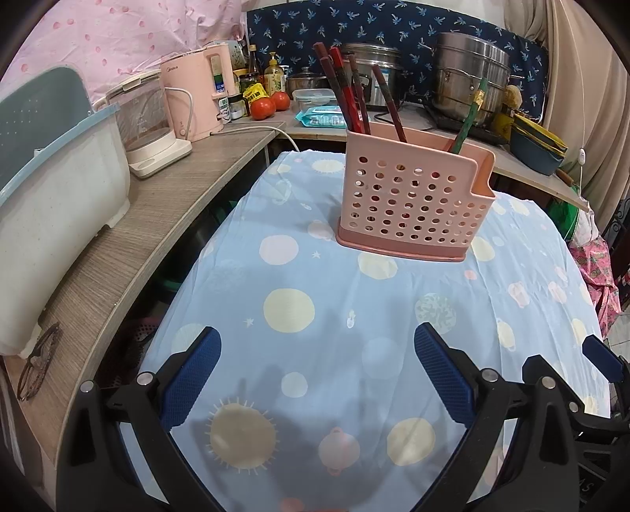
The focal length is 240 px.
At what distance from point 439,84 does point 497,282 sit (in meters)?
0.711

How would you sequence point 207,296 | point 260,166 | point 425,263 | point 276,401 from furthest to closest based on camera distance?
point 260,166 → point 425,263 → point 207,296 → point 276,401

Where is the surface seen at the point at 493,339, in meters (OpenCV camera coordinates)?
(0.203, 0.096, 0.208)

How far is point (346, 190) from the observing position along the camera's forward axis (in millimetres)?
258

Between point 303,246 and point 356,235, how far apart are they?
6.7cm

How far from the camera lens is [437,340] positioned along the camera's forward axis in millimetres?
90

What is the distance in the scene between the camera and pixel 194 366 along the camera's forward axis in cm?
8.0

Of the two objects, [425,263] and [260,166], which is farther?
[260,166]

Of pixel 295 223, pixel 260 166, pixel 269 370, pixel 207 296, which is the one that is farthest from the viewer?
pixel 260 166

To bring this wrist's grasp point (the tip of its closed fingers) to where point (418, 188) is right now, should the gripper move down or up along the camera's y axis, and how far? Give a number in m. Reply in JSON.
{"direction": "up", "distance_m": 0.104}

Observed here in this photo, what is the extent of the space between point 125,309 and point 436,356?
28.5 centimetres

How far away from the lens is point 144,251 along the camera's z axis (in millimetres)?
245

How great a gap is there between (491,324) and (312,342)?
0.691ft

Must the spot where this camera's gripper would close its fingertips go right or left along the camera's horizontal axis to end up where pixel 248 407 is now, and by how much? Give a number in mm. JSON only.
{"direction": "left", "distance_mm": 59}

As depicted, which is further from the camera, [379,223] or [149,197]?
[149,197]

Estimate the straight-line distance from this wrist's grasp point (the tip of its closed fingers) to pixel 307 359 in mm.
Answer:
101

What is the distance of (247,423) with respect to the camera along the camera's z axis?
166mm

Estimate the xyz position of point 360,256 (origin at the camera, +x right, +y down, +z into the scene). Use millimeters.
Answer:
(54, 2, 292)

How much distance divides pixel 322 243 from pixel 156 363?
24.4 centimetres

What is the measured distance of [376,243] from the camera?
0.295 metres

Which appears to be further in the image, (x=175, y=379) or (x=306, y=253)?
(x=306, y=253)

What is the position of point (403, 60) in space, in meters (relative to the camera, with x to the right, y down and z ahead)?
(0.389, -0.860, 0.760)

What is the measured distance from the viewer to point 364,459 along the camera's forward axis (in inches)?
5.71

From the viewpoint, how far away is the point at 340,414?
175 millimetres

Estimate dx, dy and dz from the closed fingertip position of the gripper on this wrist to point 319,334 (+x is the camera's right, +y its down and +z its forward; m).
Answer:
(0.004, 0.042, 0.097)

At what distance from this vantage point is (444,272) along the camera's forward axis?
0.908 feet

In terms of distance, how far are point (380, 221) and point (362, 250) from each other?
46 mm
